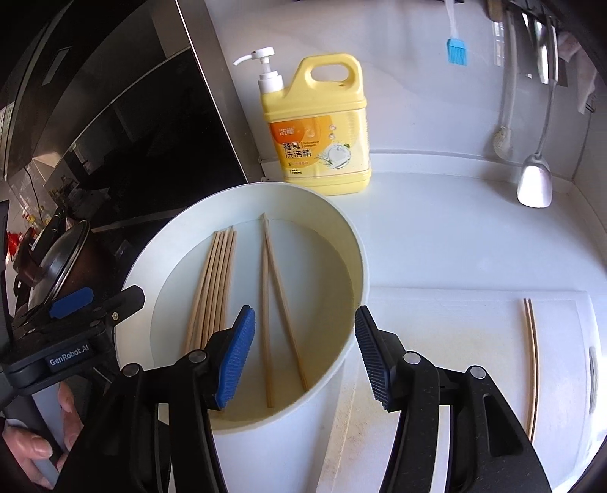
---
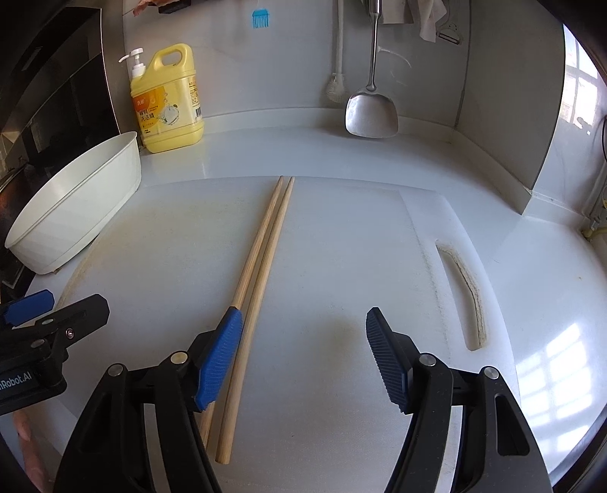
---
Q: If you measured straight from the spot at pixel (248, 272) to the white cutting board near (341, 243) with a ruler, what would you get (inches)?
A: 2.8
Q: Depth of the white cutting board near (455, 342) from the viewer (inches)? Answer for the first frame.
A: 7.2
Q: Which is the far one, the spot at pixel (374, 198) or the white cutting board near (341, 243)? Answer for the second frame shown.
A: spot at pixel (374, 198)
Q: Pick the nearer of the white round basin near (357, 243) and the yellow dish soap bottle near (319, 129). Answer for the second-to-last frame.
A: white round basin
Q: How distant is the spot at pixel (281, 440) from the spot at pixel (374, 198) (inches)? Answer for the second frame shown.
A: 8.2
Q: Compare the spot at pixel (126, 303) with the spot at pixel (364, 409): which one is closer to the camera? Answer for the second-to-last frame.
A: spot at pixel (126, 303)
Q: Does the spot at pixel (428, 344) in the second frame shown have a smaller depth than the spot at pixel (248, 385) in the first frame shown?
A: yes
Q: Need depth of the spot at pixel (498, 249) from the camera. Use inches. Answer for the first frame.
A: 9.4
